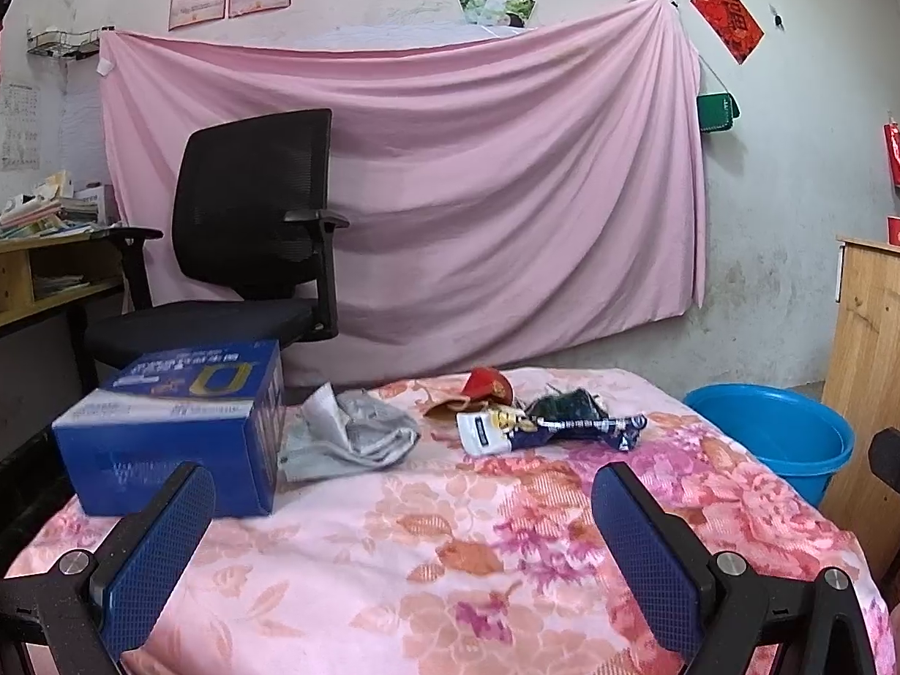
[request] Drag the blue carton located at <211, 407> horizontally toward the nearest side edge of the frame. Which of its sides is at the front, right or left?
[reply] Left.
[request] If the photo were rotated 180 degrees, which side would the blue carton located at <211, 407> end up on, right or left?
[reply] Right.
